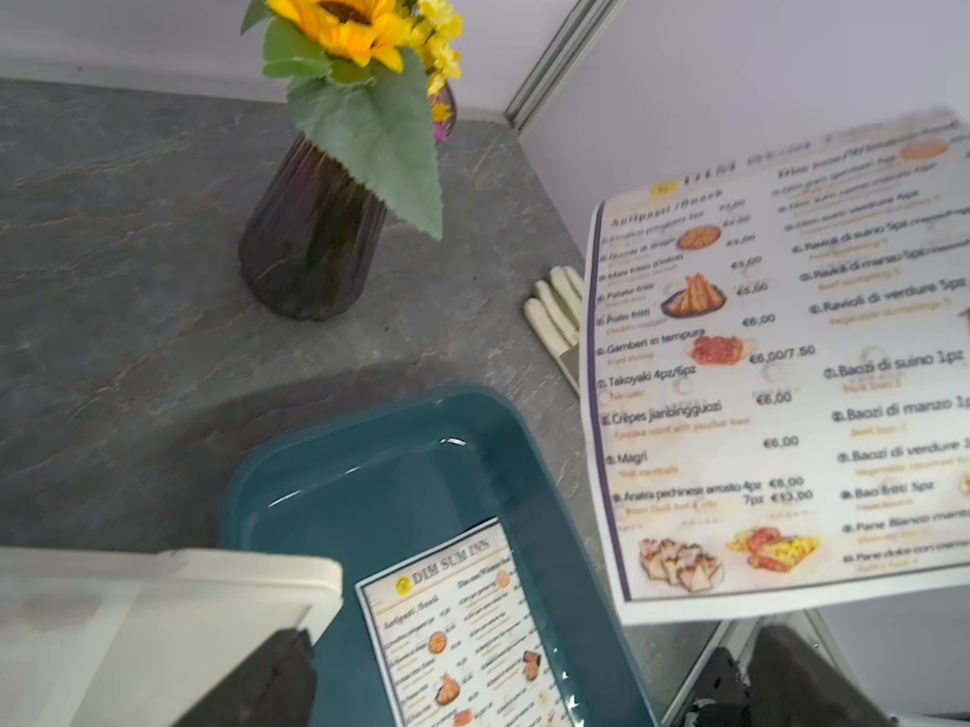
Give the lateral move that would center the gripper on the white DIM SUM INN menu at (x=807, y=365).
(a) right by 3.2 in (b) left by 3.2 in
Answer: a
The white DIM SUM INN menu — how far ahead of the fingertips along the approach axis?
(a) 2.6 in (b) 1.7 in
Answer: a
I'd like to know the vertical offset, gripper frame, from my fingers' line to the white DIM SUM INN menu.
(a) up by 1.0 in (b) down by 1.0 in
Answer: a
